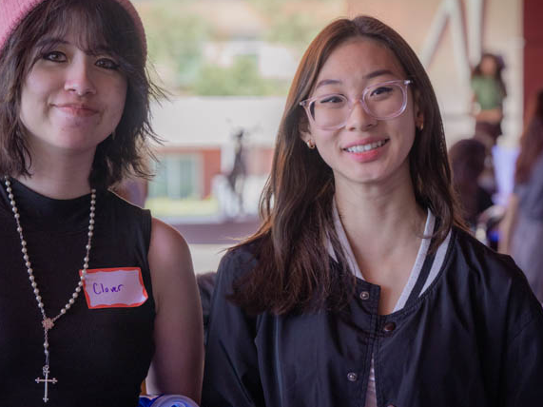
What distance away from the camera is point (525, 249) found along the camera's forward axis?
4.56 meters

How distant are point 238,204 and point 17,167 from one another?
935cm

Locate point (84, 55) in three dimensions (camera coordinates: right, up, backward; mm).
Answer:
(-293, 231, -1412)

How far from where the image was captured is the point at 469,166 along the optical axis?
13.1 feet

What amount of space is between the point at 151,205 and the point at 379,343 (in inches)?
379

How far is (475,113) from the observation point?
762 centimetres

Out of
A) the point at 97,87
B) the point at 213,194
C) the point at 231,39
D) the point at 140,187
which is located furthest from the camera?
the point at 231,39

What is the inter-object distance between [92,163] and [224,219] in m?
9.18

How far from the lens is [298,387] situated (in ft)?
4.65

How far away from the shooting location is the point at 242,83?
13.7 m

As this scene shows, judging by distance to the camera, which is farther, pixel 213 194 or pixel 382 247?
pixel 213 194

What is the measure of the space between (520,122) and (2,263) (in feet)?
24.9

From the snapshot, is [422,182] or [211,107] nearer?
[422,182]

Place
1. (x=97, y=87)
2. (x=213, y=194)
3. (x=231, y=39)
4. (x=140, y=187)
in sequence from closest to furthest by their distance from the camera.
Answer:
(x=97, y=87) < (x=140, y=187) < (x=213, y=194) < (x=231, y=39)

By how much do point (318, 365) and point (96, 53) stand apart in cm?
60

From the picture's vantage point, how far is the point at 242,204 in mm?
10775

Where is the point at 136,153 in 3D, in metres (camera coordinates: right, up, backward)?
(-0.24, 0.09, -1.62)

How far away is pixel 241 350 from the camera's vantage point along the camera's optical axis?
57.1 inches

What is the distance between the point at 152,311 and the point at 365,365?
0.35m

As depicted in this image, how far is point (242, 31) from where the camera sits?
46.1 feet

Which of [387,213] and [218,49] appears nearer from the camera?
[387,213]

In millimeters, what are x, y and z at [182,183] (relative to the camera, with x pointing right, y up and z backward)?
(-1188, 272, -12050)

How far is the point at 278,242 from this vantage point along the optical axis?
1.50m
